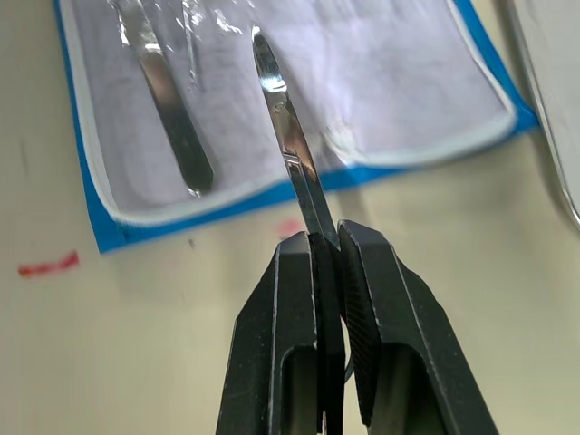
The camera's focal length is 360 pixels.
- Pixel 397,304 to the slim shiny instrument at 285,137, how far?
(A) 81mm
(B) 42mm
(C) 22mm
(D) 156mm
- (A)
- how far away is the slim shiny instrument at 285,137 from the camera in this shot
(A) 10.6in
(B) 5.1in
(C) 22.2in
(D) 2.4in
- (B)
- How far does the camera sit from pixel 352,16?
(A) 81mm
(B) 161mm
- (B)
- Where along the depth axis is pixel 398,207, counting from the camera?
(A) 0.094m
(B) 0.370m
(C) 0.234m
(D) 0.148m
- (D)
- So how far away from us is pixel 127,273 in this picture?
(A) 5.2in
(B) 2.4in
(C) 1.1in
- (A)
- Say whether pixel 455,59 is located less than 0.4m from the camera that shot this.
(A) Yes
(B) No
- (A)
